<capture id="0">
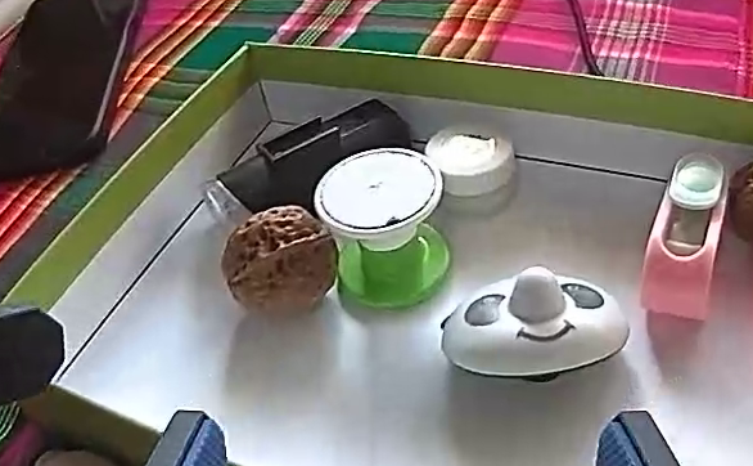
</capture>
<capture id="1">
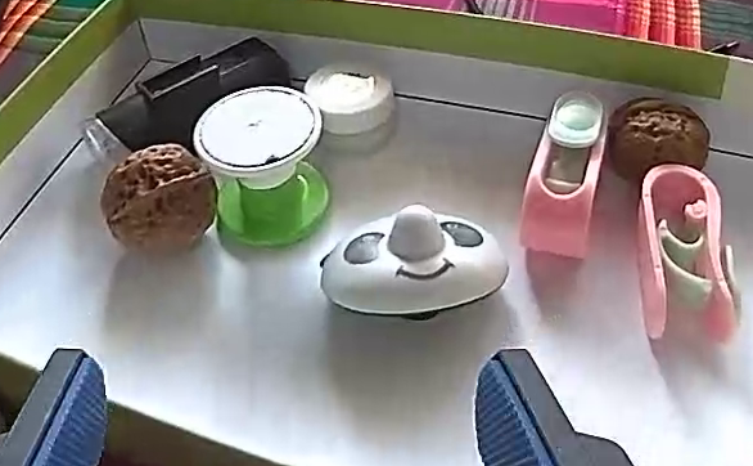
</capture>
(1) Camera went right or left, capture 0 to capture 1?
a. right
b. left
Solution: a. right
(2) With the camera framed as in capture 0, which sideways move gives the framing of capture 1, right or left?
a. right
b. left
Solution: a. right
